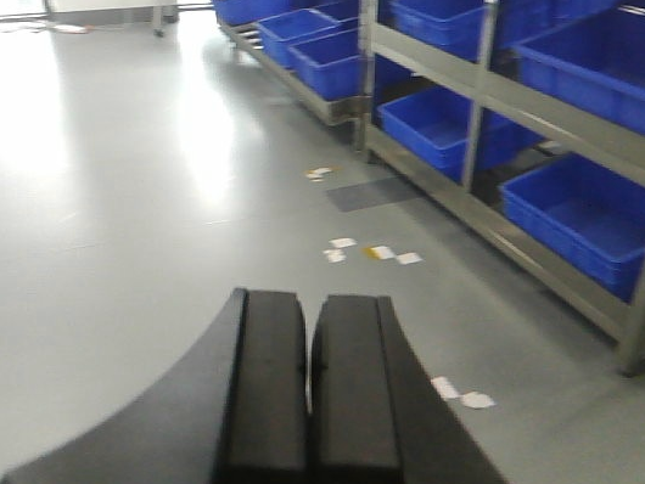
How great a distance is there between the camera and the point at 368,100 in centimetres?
232.8

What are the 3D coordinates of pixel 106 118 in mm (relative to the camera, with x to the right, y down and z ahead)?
(-1020, -583, 2776)

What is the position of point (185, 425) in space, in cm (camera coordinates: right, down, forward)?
(-1.7, 2.3, 7.7)

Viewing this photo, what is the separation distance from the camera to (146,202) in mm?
2119

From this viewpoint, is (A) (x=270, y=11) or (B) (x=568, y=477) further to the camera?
(A) (x=270, y=11)

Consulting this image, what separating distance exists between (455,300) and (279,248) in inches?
22.03

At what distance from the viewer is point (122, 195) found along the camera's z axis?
216.5 cm

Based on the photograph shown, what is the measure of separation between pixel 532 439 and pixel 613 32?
39.84 inches

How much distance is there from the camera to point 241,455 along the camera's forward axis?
78 millimetres

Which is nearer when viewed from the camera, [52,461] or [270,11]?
[52,461]

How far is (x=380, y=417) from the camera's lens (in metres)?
0.083

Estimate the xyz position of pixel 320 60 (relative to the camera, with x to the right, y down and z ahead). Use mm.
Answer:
(-8, -800, 2606)

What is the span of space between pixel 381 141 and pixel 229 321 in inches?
87.83

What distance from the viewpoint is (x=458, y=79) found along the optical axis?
1.767 meters

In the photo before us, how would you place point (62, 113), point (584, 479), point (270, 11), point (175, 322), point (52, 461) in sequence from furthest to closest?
point (270, 11) > point (62, 113) > point (175, 322) > point (584, 479) > point (52, 461)

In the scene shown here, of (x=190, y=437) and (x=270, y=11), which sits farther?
(x=270, y=11)

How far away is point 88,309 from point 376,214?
3.240 ft

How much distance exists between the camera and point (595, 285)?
4.897 ft

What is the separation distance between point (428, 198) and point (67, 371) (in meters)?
1.336

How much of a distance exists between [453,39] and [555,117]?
17.87 inches

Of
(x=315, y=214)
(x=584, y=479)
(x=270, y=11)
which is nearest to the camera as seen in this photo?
(x=584, y=479)

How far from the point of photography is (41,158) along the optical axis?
2.391 metres

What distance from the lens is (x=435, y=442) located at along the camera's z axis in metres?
0.079
